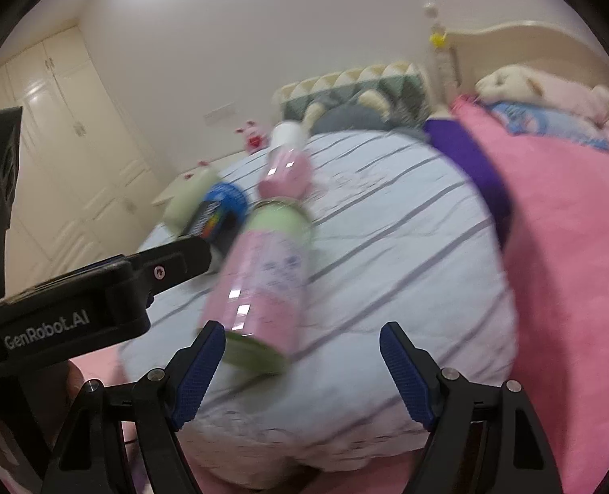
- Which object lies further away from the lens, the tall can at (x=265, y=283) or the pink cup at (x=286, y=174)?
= pink cup
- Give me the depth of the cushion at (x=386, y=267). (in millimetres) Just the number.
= 197
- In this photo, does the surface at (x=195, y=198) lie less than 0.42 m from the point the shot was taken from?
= Yes.
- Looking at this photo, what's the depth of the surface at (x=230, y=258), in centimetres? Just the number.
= 18.0
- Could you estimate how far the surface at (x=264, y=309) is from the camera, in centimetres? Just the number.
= 14.3
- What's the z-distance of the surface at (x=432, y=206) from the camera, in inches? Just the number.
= 9.1
